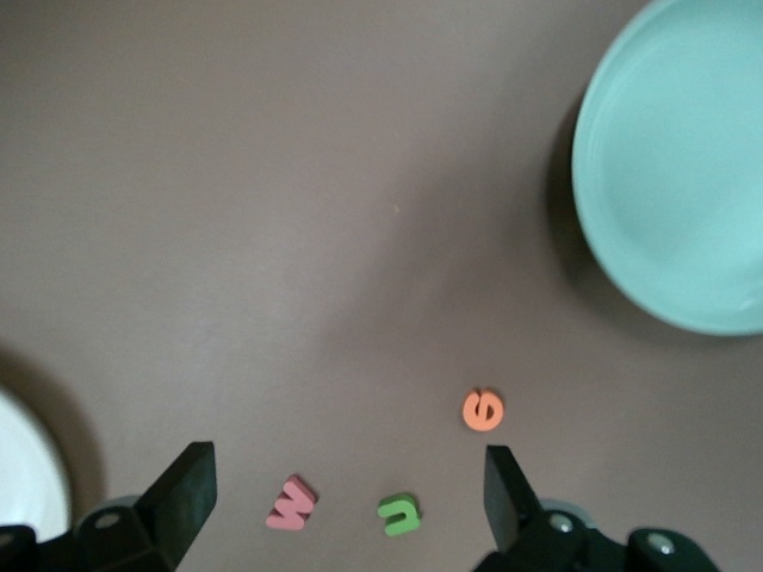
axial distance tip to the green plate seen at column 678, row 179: 12.3 cm
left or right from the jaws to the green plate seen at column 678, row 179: right
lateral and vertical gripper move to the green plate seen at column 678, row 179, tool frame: right 18.9 cm, up 11.1 cm
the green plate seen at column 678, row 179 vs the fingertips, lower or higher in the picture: higher
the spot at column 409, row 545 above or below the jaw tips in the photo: below
